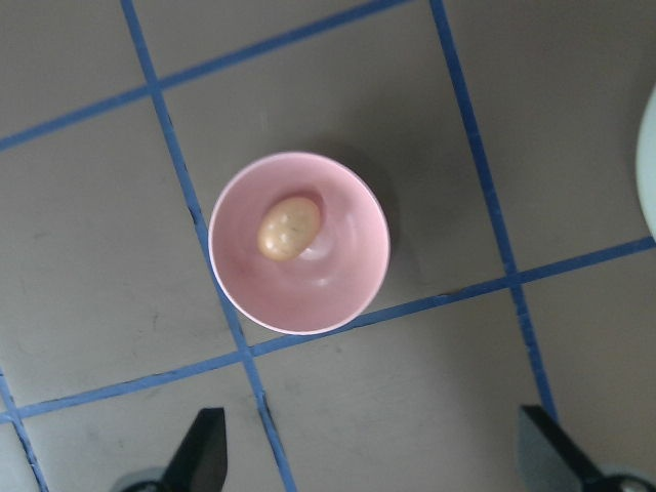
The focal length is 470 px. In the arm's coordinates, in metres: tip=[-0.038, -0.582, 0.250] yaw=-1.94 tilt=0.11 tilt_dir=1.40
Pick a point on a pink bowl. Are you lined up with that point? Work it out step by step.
Pink bowl: at (309, 294)
Going straight down, the gripper lands at: (375, 294)
Error right in the image ≈ -0.054 m
Error up in the image ≈ -0.010 m
Image right, in the arm's axes = (cos(yaw), sin(yaw)) = (cos(-1.94), sin(-1.94)) = (-0.361, -0.933)
Image up, in the arm's axes = (-sin(yaw), cos(yaw)) = (0.933, -0.361)
Move = error right × image right + error up × image up = -0.054 × (-0.361, -0.933) + (-0.010) × (0.933, -0.361) = (0.010, 0.054) m
Target = tip + move = (-0.038, -0.582) + (0.010, 0.054) = (-0.028, -0.528) m
Distance to move = √(0.010² + 0.054²) = 0.055 m
Lined up (within 0.02 m)? 0.055 ≥ 0.02, so no
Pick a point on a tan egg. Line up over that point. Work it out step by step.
Tan egg: at (290, 226)
Going straight down, the gripper lands at: (375, 294)
Error right in the image ≈ -0.067 m
Error up in the image ≈ 0.047 m
Image right, in the arm's axes = (cos(yaw), sin(yaw)) = (cos(-1.94), sin(-1.94)) = (-0.361, -0.933)
Image up, in the arm's axes = (-sin(yaw), cos(yaw)) = (0.933, -0.361)
Move = error right × image right + error up × image up = -0.067 × (-0.361, -0.933) + 0.047 × (0.933, -0.361) = (0.068, 0.046) m
Target = tip + move = (-0.038, -0.582) + (0.068, 0.046) = (0.030, -0.536) m
Distance to move = √(0.068² + 0.046²) = 0.082 m
Lined up before the move (within 0.02 m)? 0.082 ≥ 0.02, so no
